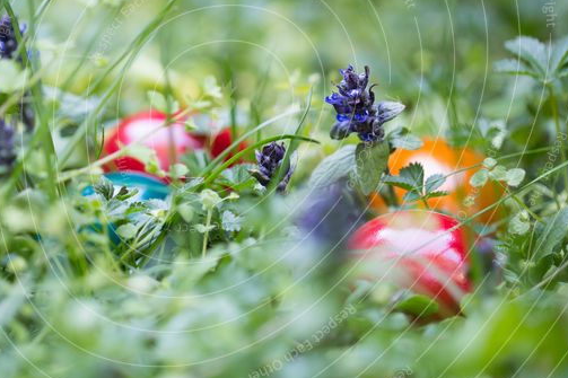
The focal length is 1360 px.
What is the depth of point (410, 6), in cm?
80.5
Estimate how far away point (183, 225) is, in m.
0.52
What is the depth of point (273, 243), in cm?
49.7
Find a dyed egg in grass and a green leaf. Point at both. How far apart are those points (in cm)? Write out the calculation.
Dyed egg in grass: at (453, 178), depth ≈ 56.5 cm
Green leaf: at (553, 231), depth ≈ 51.4 cm
Gap across the image ≈ 3.5 cm
Depth gap = 56.5 - 51.4 = 5.1 cm
Distance = √(gap across the image² + depth gap²) = √(3.5² + 5.1²) = 6.2 cm
